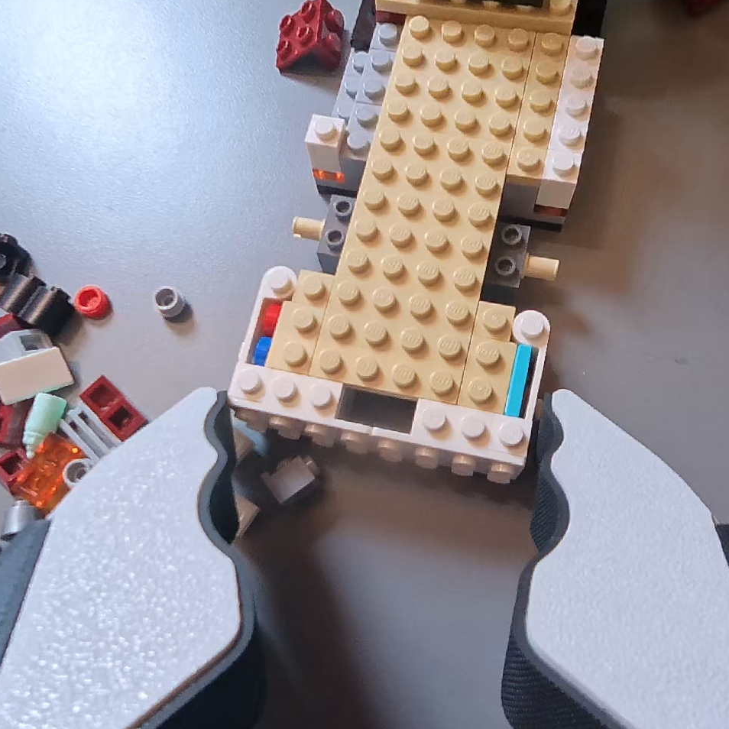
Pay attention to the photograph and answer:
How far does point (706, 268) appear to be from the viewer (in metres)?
0.153

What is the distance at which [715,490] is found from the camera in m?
0.133

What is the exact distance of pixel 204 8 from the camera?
0.199 metres

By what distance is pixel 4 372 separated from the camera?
15.2 centimetres

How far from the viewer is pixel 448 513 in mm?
138

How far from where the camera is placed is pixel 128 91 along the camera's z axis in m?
0.191

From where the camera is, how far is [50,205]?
180 millimetres

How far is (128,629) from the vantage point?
2.79 inches

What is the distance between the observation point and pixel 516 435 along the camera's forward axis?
12.2cm
